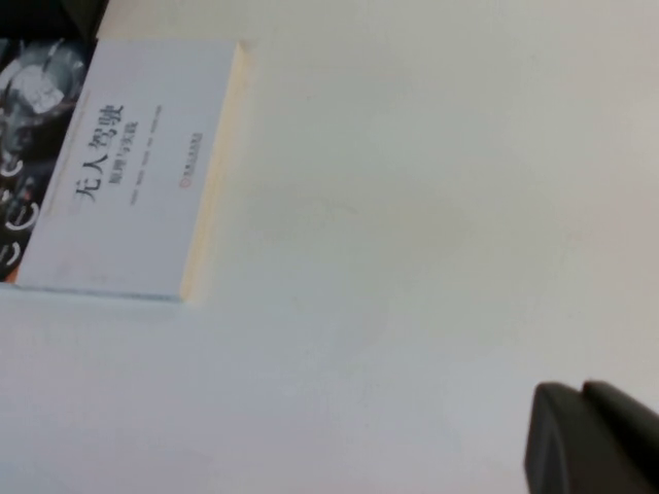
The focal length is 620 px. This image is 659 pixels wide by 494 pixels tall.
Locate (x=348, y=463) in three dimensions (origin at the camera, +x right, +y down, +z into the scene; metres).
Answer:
(0.011, 0.106, 0.328)

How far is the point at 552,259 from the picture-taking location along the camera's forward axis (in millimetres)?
361

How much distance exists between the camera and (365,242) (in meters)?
0.38

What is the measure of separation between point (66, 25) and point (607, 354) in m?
0.42

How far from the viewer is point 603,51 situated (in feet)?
1.36

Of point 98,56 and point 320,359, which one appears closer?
point 320,359

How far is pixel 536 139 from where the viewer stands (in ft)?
1.29

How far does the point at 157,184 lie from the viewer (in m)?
0.41

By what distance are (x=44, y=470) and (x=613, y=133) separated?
386 millimetres

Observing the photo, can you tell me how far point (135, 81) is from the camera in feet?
1.45

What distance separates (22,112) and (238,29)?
0.16 meters

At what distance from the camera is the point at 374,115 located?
1.361 feet

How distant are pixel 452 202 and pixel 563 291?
83 mm

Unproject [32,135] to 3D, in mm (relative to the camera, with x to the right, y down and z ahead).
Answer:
(-204, -87, 436)

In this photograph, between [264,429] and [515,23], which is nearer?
[264,429]

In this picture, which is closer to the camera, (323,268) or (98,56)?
(323,268)

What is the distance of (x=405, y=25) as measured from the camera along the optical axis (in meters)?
0.44

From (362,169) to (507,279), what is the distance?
0.11 meters

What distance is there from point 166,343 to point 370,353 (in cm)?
11.9

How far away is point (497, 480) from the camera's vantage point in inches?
12.46

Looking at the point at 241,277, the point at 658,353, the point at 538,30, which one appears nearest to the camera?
the point at 658,353

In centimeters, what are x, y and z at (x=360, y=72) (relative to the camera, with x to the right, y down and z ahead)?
(2.3, -12.9, 43.1)

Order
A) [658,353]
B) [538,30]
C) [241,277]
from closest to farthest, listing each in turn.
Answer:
1. [658,353]
2. [241,277]
3. [538,30]
